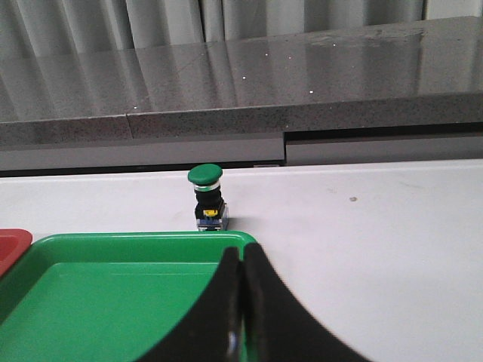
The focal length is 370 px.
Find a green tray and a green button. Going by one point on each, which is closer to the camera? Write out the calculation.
Green tray: pixel (86, 297), depth ≈ 36.2 cm
Green button: pixel (207, 173), depth ≈ 39.9 cm
Comparison: 36.2 < 39.9
Closer to the camera: green tray
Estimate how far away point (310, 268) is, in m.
0.364
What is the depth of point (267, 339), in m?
0.067
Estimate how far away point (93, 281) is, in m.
0.381
